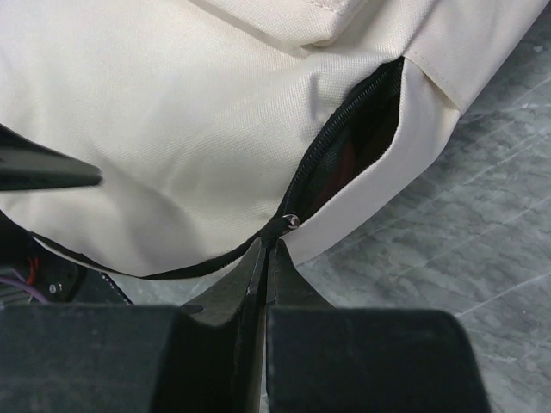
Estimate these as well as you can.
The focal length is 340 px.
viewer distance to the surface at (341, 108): 14 centimetres
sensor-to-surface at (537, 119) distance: 21 centimetres
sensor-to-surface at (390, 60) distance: 15 centimetres
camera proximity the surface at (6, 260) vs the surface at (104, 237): The surface at (104, 237)
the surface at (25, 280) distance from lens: 39 centimetres
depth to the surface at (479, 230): 22 centimetres
